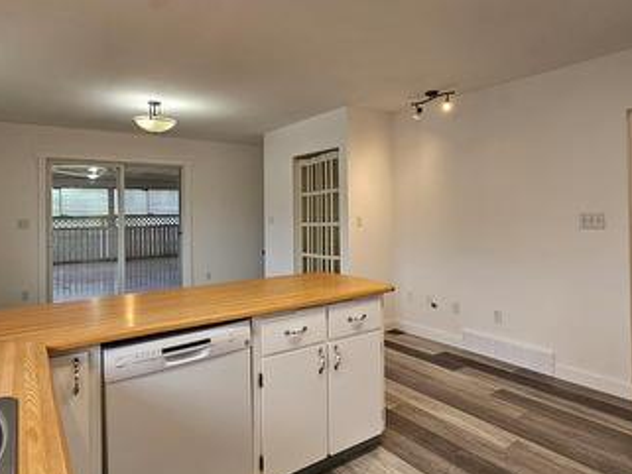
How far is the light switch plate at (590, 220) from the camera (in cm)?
308.4
